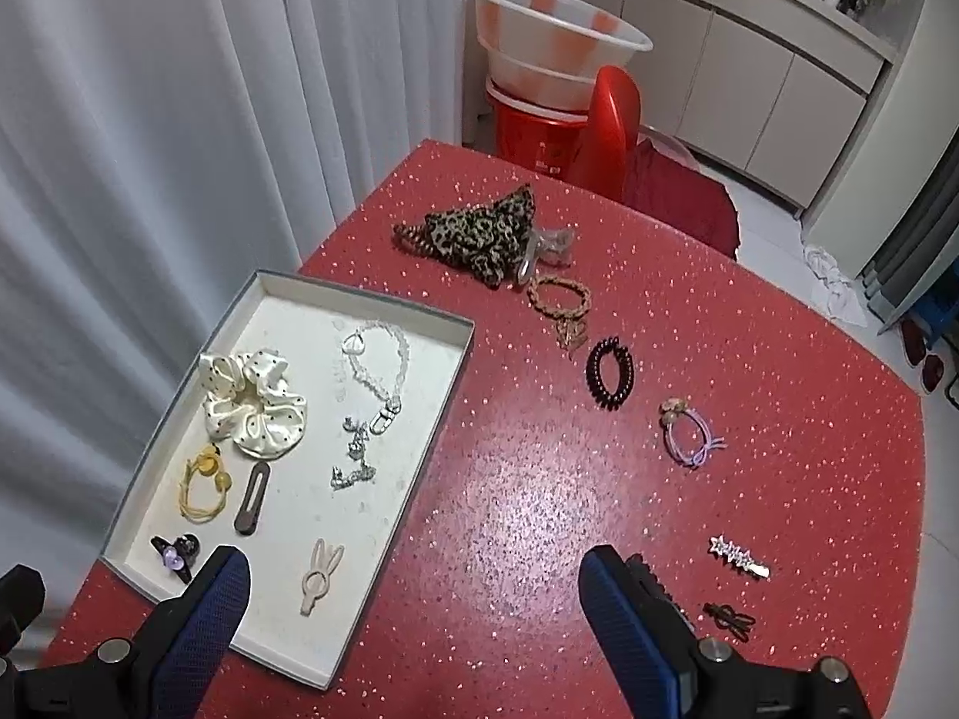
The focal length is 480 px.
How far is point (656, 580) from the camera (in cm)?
30.4
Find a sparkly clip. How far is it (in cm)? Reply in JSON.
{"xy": [741, 555], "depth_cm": 30.0}
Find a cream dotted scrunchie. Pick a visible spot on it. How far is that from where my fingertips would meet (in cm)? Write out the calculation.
Where the fingertips would meet: pixel (417, 556), depth: about 12.9 cm
Cream dotted scrunchie: pixel (255, 402), depth: about 36.7 cm
Forward = object depth - fingertip depth = 36.7 - 12.9 = 23.8 cm
Right of the fingertips: about -12.8 cm
Down from the fingertips: about -5.6 cm
Total distance = sqrt(forward^2 + right^2 + down^2) = sqrt(23.8^2 + (-12.8)^2 + (-5.6)^2) = 27.6 cm
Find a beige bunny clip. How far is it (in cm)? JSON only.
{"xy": [315, 574], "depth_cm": 32.4}
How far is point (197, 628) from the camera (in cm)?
8.5
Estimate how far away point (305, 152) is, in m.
0.600
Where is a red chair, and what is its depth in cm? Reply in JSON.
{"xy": [609, 133], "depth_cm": 65.0}
